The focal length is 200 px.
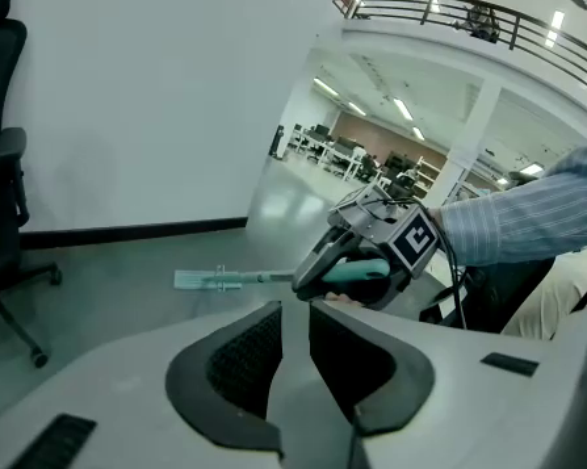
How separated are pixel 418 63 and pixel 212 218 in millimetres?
3279

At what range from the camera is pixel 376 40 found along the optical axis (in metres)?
1.96

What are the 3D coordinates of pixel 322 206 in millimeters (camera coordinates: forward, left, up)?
(2753, -410, 386)

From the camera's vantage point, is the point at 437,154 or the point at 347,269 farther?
the point at 437,154

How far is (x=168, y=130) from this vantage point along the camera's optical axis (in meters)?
0.75

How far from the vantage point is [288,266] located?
56.65 inches

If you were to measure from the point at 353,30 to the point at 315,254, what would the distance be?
12.594 feet

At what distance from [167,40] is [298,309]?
58.34 inches

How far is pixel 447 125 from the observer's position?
10.464 ft

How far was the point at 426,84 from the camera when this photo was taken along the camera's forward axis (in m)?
2.35

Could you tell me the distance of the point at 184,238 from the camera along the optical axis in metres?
1.19

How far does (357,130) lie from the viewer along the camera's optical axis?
5.00 meters

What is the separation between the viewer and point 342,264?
0.26m

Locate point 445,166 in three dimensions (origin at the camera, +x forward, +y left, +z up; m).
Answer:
(1.826, -1.729, 0.718)

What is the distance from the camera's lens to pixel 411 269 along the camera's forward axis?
0.701ft

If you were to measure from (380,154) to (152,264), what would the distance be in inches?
223.97

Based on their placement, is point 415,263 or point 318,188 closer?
point 415,263

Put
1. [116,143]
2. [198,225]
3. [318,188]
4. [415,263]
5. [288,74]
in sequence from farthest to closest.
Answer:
[318,188] → [198,225] → [288,74] → [116,143] → [415,263]

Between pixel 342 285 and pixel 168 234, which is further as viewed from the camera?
pixel 168 234

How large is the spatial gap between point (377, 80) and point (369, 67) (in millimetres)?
423

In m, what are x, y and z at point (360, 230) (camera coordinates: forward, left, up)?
(0.247, -0.085, 0.004)

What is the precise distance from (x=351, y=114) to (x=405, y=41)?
131.36 inches

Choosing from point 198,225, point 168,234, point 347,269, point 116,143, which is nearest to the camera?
point 347,269
